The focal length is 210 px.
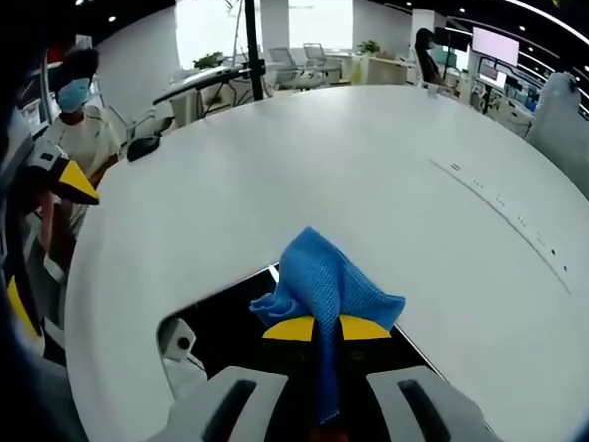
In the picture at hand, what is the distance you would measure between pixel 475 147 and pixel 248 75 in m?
0.73

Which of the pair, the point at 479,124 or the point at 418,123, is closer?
the point at 418,123

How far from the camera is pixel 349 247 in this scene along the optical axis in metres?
0.17

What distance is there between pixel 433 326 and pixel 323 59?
4274 millimetres

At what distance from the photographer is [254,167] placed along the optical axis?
26.9 cm

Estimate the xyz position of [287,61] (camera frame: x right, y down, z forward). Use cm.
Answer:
(-14.1, -206.1, 217.5)

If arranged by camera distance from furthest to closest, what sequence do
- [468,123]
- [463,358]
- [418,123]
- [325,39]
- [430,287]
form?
1. [325,39]
2. [468,123]
3. [418,123]
4. [430,287]
5. [463,358]

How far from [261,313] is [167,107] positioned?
126.25 inches

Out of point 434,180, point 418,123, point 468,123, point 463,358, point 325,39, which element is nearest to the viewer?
point 463,358

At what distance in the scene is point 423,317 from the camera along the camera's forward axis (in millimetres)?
120

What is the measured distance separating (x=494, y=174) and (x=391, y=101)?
0.35m

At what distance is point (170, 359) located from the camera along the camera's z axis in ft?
0.36

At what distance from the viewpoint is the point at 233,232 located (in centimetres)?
19.6

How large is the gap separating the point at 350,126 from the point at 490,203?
0.858 feet

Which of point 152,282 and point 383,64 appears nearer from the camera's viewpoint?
point 152,282

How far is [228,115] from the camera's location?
1.504 ft

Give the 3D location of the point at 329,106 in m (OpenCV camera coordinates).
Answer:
(0.074, -0.261, 0.427)

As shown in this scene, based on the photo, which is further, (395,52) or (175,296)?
(395,52)

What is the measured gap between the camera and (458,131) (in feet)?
1.10

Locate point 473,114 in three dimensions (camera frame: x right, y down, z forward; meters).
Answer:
(0.592, -0.367, 0.452)

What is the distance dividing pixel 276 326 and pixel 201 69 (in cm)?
277.9

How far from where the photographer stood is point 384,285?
5.63 inches

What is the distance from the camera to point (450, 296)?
0.12 metres
